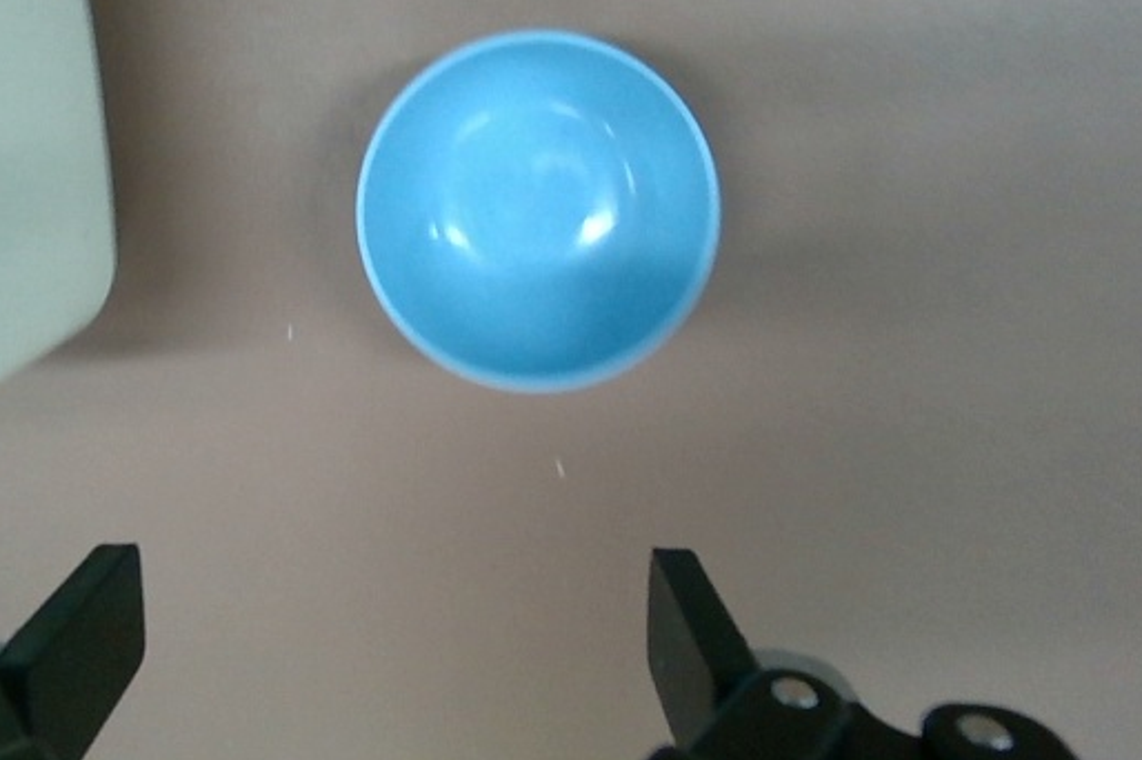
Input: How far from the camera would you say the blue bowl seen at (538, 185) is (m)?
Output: 0.348 metres or so.
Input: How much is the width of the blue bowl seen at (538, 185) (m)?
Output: My estimate is 0.135 metres.
